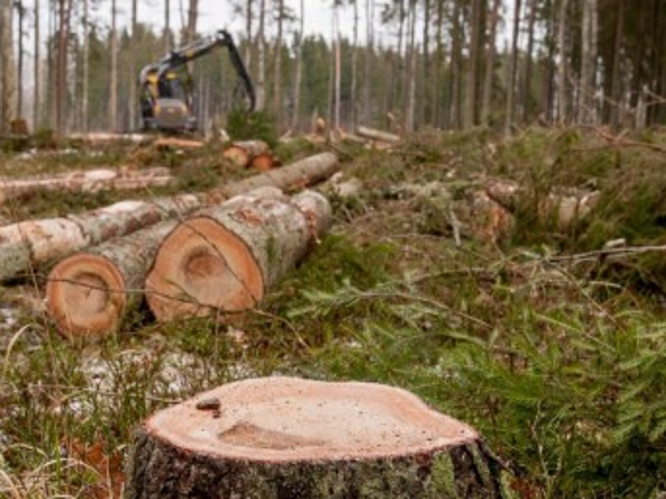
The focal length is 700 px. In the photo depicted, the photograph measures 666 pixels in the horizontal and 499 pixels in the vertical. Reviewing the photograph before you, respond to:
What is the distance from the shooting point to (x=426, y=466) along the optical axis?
1.52 metres

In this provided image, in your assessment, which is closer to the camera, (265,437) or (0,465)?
(265,437)

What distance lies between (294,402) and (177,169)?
27.6 feet

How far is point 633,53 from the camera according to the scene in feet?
102

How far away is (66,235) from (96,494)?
3206 mm

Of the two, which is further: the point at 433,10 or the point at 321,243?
the point at 433,10

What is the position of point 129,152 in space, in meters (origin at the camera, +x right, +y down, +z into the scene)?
(-3.94, -1.86, 13.20)

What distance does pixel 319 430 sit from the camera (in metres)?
1.66

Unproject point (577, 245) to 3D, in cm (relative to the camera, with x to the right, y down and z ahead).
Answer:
(161, -1, 494)

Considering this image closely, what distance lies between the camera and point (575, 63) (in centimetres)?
3318

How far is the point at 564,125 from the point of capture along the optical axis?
6137 mm

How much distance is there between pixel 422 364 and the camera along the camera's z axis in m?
2.74

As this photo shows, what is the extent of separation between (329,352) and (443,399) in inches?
31.4

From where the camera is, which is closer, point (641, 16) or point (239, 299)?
point (239, 299)

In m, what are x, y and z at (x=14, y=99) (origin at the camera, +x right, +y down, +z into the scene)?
(-7.54, -3.54, 15.94)

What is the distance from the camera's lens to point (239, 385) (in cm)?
197

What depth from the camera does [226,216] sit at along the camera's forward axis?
3953 millimetres

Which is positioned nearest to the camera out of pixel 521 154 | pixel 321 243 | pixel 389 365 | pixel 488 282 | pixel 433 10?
pixel 389 365

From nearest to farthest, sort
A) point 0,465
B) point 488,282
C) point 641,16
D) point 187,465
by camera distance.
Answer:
1. point 187,465
2. point 0,465
3. point 488,282
4. point 641,16

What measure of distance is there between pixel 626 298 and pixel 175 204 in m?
3.56

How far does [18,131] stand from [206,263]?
1291 centimetres

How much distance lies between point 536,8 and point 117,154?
23.5 meters

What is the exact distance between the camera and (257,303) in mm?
3841
